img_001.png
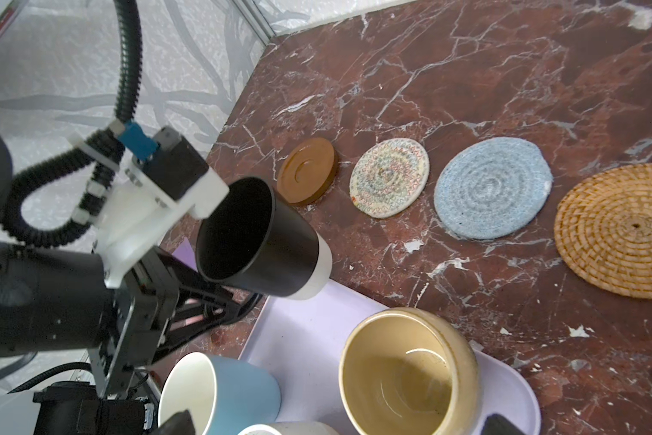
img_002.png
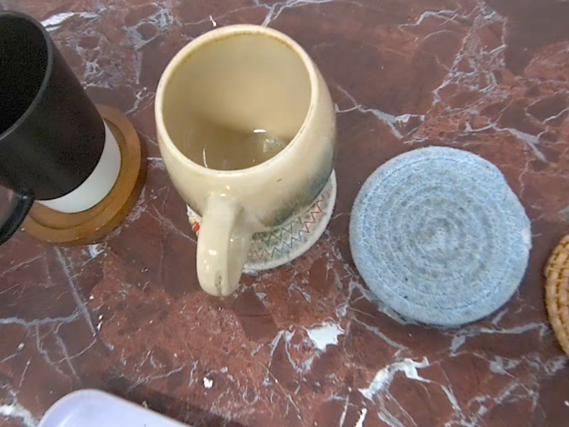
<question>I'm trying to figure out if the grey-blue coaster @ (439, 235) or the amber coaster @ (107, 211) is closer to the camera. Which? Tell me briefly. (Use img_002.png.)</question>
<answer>The closer one is the grey-blue coaster.</answer>
